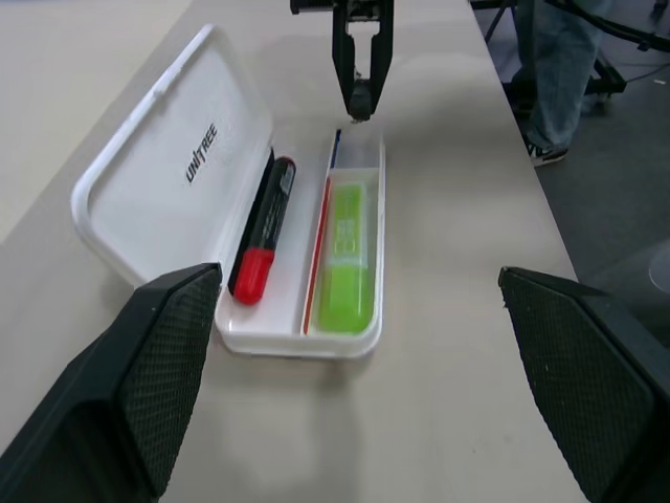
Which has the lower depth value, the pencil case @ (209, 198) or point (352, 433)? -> point (352, 433)
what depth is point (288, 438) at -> about 0.174 m
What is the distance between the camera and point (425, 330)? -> about 0.201 m
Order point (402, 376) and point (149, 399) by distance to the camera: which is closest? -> point (149, 399)
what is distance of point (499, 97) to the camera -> about 0.341 m
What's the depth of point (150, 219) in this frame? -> about 0.174 m
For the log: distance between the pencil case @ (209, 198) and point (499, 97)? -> about 0.258 m
